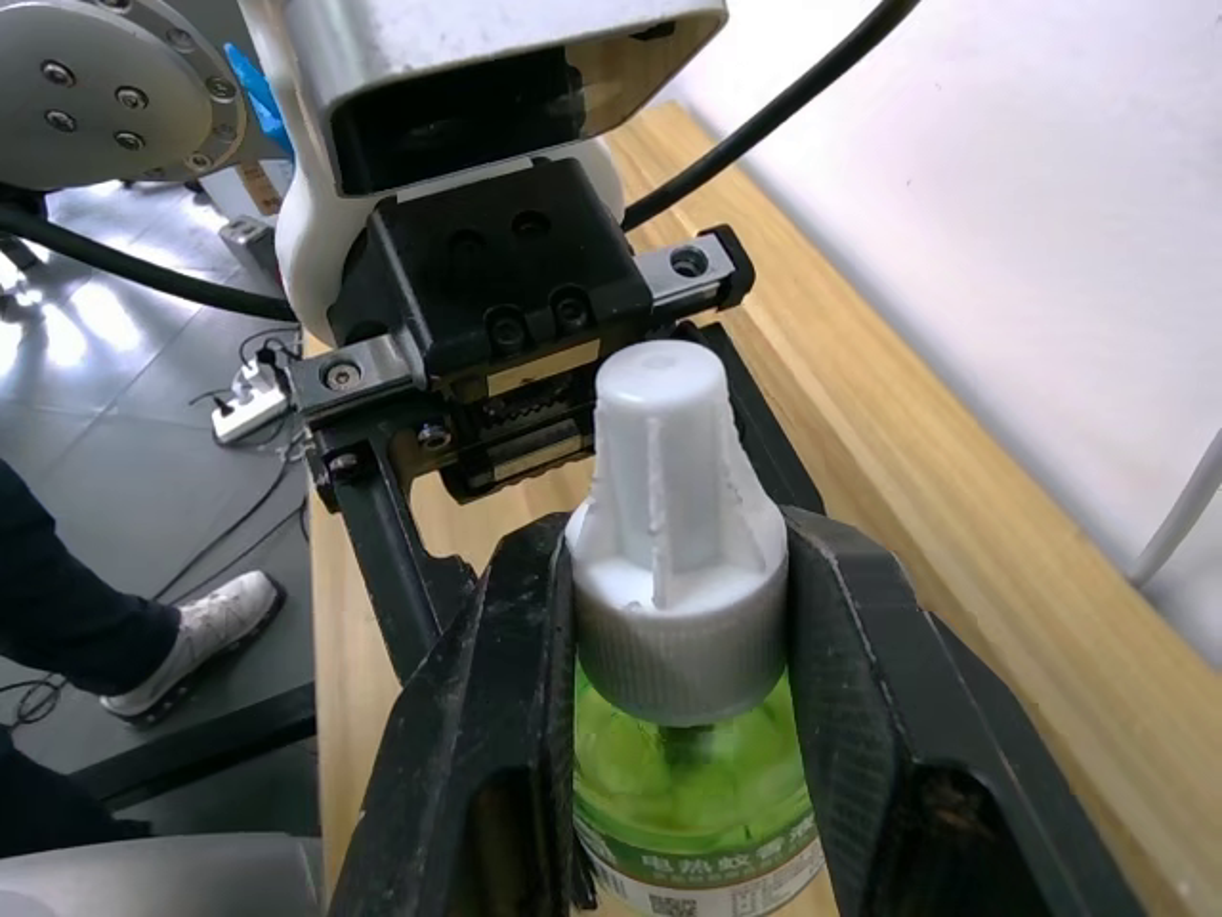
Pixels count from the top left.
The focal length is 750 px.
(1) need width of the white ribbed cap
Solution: The white ribbed cap: about 2.5 cm.
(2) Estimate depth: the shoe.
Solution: I'd say 100.8 cm.
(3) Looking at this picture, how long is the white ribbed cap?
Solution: Approximately 4.5 cm.
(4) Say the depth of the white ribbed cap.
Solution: Depth: 7.9 cm.
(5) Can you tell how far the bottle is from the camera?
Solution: It's roughly 9.4 cm from the lens.
